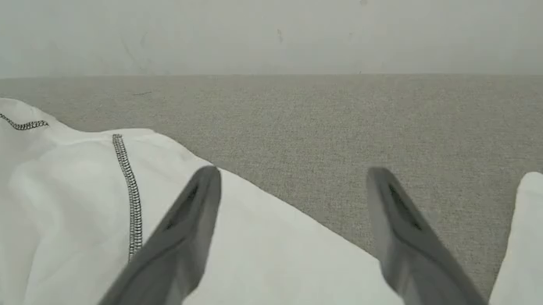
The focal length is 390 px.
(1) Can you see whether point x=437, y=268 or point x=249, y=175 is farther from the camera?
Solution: point x=249, y=175
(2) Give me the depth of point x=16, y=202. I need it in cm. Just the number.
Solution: 32.1
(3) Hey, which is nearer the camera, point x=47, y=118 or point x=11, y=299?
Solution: point x=11, y=299
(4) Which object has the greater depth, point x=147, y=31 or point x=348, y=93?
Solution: point x=147, y=31
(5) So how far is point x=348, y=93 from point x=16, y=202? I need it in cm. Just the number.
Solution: 31.6
